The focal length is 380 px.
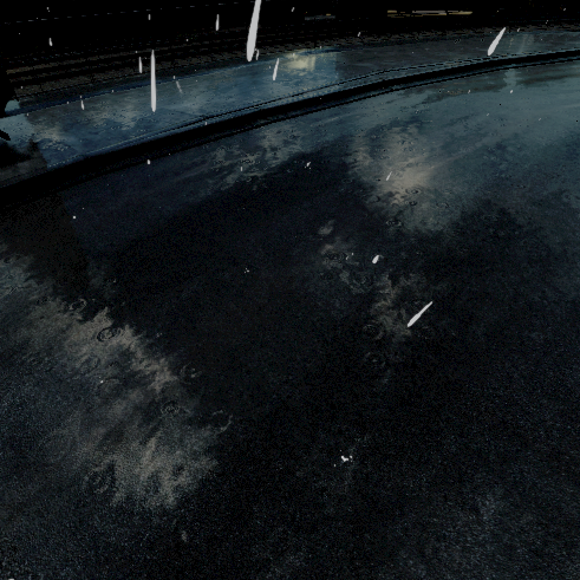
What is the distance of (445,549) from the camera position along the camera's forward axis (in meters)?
2.56

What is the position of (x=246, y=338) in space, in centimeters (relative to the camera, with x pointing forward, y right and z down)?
(412, -49, 53)

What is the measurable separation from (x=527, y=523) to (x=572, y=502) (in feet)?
1.35

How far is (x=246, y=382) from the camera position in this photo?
3.65 m

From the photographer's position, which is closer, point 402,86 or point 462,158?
point 462,158

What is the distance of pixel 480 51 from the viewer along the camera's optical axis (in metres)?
16.8

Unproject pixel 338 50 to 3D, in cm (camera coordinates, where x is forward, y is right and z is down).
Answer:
(1967, 241, -1214)

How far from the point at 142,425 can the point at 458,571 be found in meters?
2.63

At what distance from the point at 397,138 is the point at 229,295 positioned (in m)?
6.57

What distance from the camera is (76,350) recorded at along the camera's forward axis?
3996mm

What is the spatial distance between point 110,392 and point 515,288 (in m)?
4.73

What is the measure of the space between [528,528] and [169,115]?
36.7ft

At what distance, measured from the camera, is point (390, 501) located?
2.80 meters

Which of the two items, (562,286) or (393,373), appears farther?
(562,286)

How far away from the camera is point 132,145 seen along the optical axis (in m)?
8.41

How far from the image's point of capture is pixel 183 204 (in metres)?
6.69

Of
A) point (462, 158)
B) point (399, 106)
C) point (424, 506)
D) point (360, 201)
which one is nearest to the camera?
point (424, 506)

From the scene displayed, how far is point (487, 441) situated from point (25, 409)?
13.6 feet

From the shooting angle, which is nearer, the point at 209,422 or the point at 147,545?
the point at 147,545

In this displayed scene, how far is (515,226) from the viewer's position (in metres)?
5.87

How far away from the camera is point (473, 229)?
5.82 metres

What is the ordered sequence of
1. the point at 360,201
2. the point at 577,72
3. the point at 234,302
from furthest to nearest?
the point at 577,72 > the point at 360,201 > the point at 234,302

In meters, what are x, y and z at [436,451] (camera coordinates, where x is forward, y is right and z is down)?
(3.10, 1.19, 1.32)
